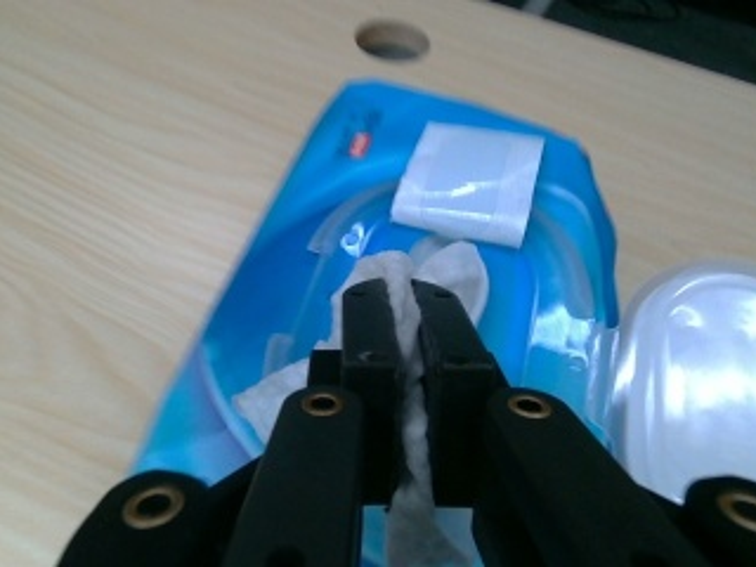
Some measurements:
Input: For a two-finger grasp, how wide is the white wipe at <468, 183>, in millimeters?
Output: 38 millimeters
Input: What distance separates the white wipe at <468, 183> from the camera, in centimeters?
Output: 15.6 centimeters
